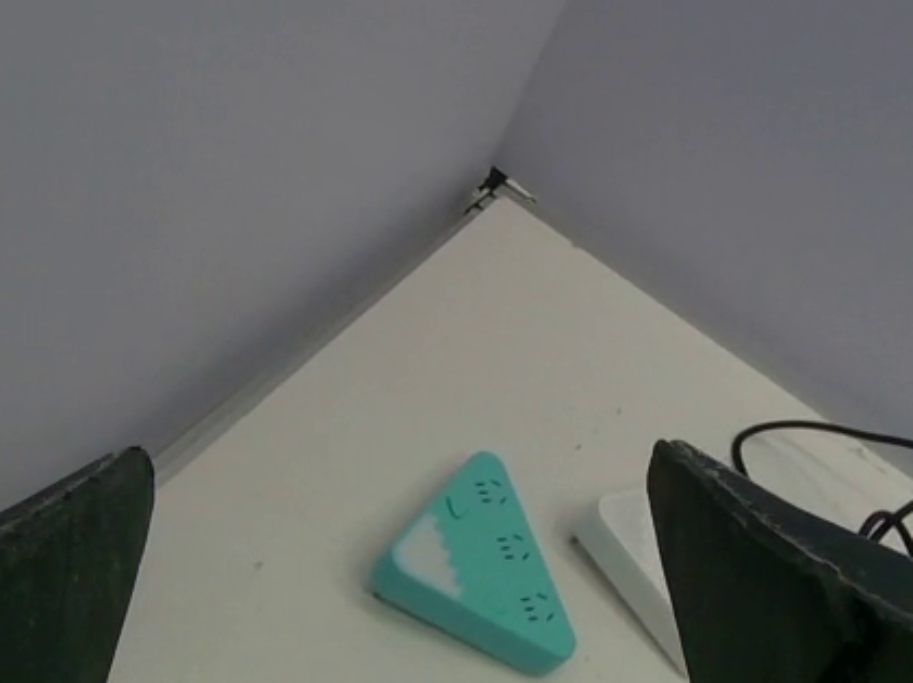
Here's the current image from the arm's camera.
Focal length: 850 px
Question: What's the distance from the claw tips to the teal plug? (Unit: inches)
Answer: ~15.6 in

